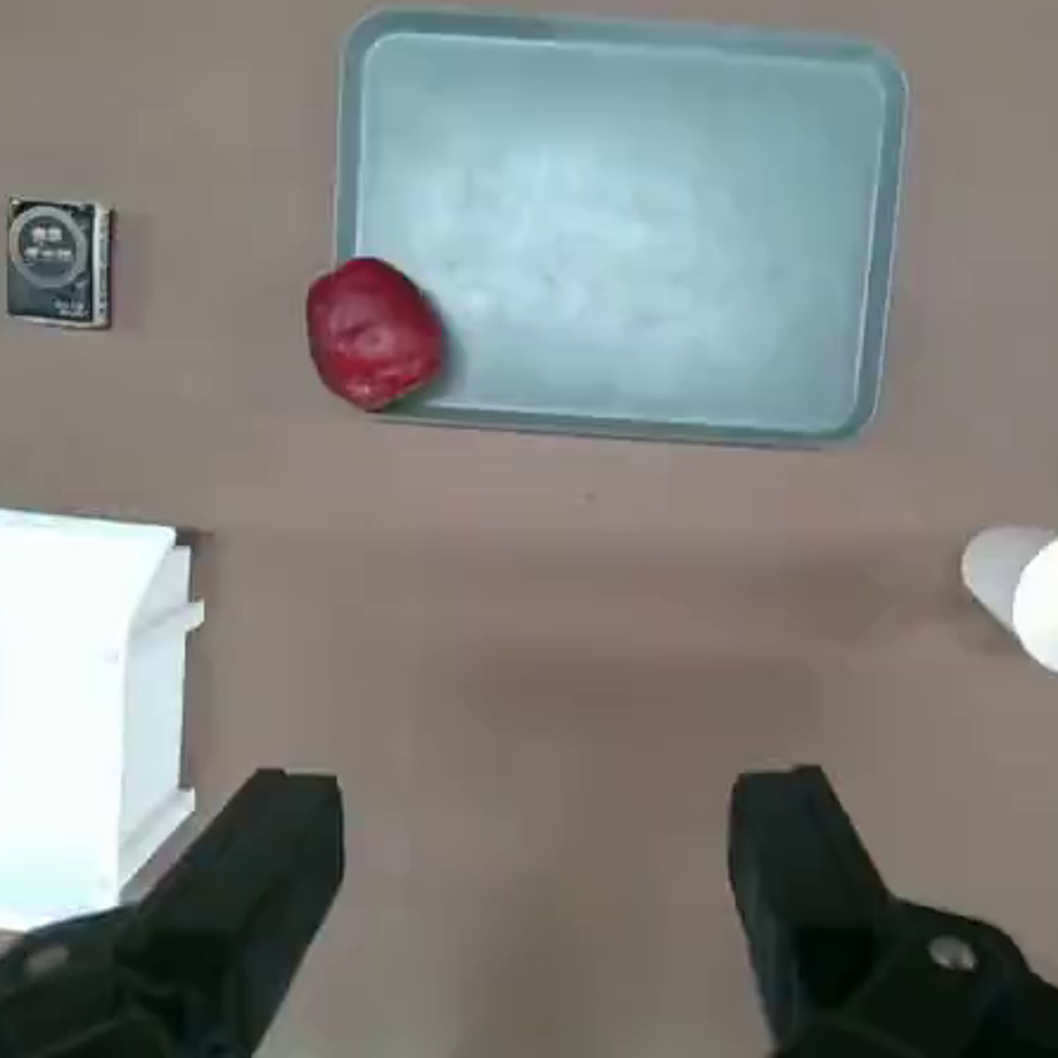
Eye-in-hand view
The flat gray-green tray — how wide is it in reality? Just about 13.8 inches.
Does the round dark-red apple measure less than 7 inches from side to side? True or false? true
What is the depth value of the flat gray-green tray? 22.8 inches.
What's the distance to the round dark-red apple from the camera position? 20.6 inches, roughly.
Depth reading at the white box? Depth: 22.3 inches.
